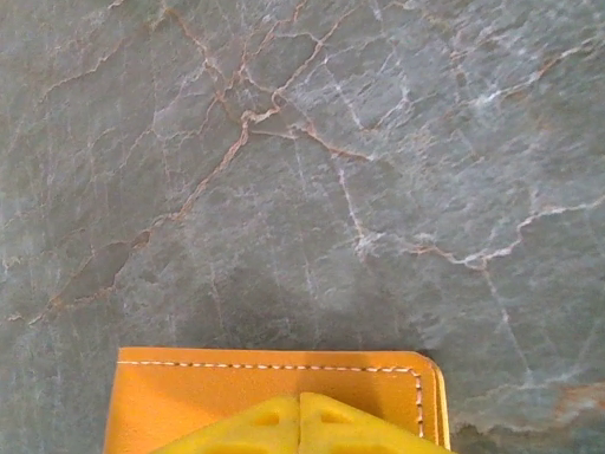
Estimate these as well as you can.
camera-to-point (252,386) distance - 101 mm
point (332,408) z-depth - 81 mm
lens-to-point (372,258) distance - 104 mm
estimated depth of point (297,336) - 114 mm
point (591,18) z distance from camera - 83 mm
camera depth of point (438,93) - 99 mm
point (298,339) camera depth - 114 mm
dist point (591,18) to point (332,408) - 83 mm
